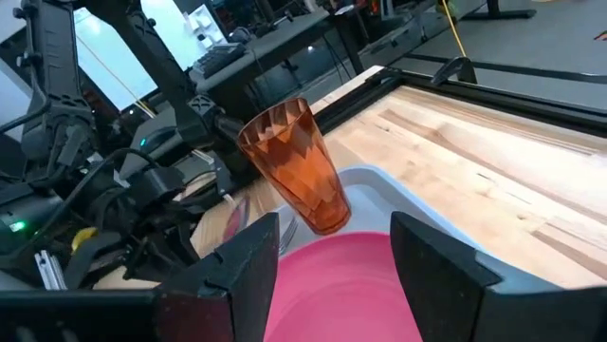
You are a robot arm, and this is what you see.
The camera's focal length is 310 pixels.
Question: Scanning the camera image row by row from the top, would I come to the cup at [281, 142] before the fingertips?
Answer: yes

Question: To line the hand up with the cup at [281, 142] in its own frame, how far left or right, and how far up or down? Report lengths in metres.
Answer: left: 0.039 metres; down: 0.027 metres

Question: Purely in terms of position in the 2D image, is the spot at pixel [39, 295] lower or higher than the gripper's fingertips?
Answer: lower

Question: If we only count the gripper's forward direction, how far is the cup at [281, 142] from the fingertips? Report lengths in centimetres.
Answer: 20.4 centimetres

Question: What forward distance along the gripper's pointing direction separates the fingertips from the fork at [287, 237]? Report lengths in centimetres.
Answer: 26.5 centimetres

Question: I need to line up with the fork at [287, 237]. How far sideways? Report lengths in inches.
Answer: left: 1.6 inches

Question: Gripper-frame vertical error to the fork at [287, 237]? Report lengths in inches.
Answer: down: 6.9 inches

